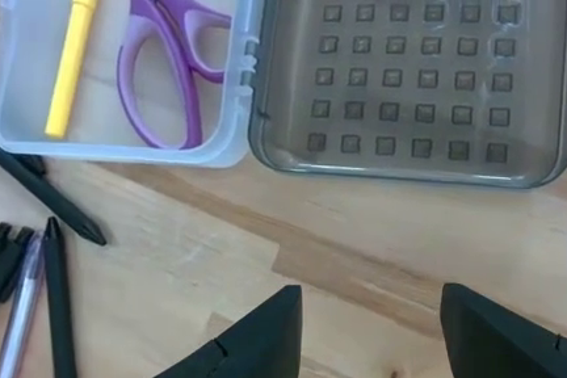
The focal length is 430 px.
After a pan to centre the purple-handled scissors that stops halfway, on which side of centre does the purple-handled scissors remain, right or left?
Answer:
left
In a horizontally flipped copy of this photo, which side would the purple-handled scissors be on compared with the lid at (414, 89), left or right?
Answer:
right
